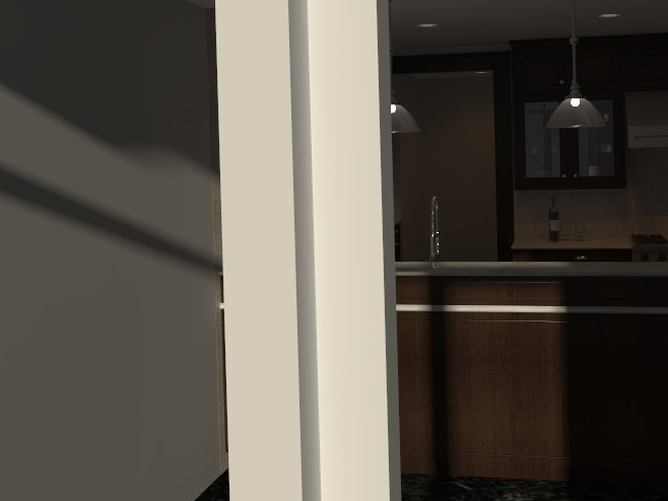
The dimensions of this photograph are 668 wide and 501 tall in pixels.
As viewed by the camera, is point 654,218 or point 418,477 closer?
point 418,477

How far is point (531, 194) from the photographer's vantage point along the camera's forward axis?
7.68 meters

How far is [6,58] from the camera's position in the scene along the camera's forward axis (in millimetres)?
3031

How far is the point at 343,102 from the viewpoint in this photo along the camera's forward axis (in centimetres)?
79

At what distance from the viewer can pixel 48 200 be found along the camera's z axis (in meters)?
3.30

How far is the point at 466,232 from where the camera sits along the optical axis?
11396 millimetres

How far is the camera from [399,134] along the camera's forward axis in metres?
9.91

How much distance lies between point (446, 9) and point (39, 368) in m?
3.44

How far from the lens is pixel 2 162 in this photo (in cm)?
303

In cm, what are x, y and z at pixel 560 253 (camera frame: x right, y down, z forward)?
(181, 2, 709)

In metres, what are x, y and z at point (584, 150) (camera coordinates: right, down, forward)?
(2.06, -0.82, 7.25)

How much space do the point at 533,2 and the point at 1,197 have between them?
3.51 m

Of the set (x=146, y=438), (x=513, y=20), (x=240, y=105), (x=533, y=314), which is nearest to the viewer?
(x=240, y=105)

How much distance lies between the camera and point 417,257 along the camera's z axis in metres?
11.1

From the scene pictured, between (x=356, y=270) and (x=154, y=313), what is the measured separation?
3.47m

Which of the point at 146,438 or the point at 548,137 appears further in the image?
the point at 548,137

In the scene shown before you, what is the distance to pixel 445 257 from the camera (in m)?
11.5

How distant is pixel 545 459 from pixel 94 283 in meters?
2.42

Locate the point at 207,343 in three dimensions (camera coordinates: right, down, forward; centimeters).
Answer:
(-65, 48, 477)

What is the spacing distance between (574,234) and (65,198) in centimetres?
522

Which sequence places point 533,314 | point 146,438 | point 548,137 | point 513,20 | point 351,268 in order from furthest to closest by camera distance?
point 548,137 → point 513,20 → point 533,314 → point 146,438 → point 351,268

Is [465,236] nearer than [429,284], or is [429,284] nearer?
[429,284]

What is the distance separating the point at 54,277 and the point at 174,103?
127 cm
